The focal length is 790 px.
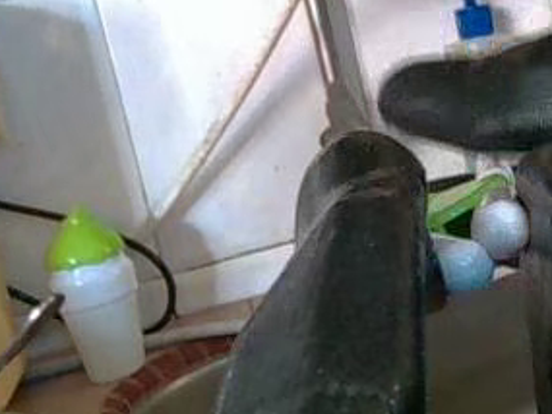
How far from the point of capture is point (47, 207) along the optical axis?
2.108ft

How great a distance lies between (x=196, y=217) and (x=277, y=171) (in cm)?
7.5

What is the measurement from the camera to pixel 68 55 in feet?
2.071

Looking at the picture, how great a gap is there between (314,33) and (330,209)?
1.880ft

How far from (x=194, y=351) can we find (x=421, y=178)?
517 mm

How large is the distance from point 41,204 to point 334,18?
0.272 meters

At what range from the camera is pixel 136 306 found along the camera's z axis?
0.573 meters

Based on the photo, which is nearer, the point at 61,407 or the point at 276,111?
the point at 61,407

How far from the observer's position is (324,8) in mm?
634

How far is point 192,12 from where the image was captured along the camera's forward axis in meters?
0.638

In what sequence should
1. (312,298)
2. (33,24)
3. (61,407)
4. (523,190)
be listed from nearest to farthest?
(312,298) < (523,190) < (61,407) < (33,24)

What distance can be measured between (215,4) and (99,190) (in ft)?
0.570

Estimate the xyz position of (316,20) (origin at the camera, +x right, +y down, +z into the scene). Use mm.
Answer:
(33, -152, 629)

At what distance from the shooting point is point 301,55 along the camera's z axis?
0.652 m

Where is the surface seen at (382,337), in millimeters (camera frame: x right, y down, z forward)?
(9, 10, 63)

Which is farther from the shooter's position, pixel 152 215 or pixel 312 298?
pixel 152 215

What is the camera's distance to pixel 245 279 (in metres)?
0.671

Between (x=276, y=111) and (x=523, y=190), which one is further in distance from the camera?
(x=276, y=111)

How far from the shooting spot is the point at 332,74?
635 millimetres

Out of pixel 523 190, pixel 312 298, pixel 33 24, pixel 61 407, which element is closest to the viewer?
pixel 312 298

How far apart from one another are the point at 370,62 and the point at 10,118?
28.7cm

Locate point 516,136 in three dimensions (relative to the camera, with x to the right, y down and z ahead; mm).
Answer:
(47, -14, 148)

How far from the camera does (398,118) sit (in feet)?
0.554
